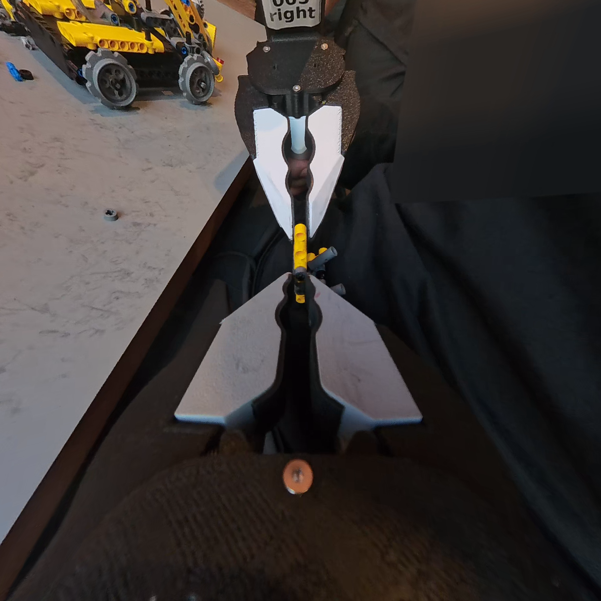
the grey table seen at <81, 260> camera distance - 146 millimetres
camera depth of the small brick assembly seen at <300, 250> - 154 millimetres
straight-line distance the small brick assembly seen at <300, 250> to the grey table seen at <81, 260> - 127 millimetres
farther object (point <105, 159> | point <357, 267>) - point <105, 159>
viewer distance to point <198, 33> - 261 millimetres
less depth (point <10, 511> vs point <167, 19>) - point <10, 511>
